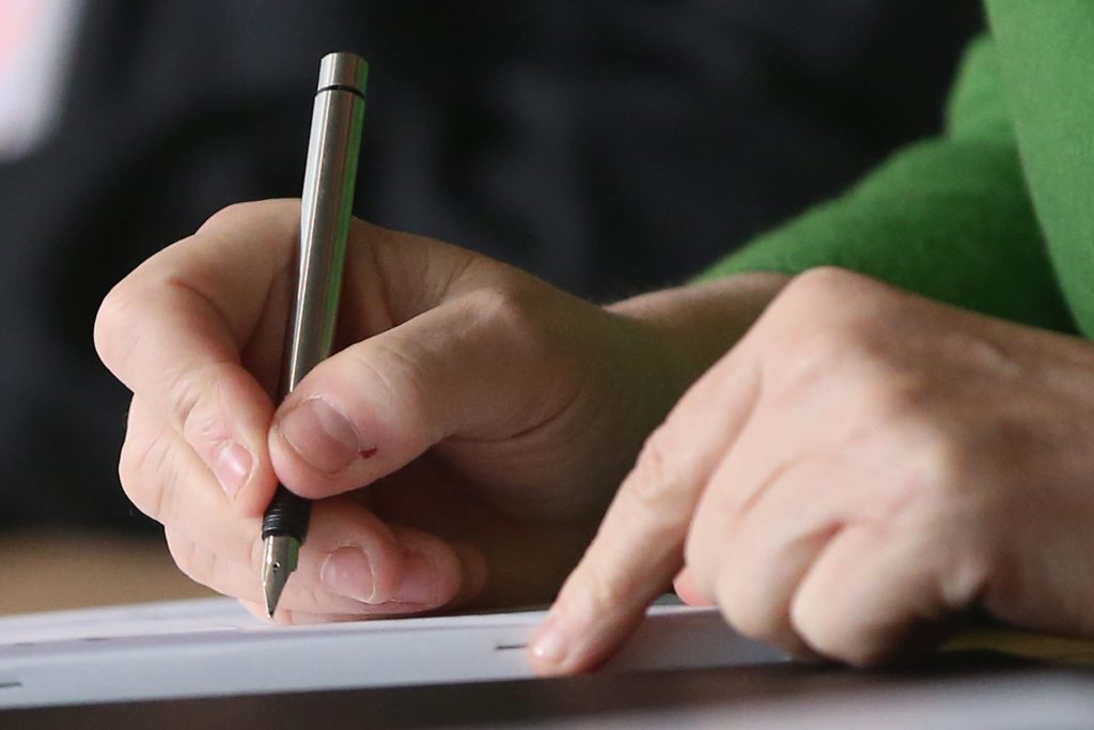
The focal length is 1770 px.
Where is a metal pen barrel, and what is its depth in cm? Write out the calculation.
Location: (318, 276)
Edge pixels: (270, 612), (345, 52)
Apparent size = √((345 - 270)² + (612 - 52)²) = 565 px
Real size ≈ 13.0 cm
Depth = focal length × real size / apparent size = 1770 × 13.0 / 565 = 40.7 cm
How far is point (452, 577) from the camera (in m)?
0.421
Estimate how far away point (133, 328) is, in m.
0.403
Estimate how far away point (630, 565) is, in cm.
33.3
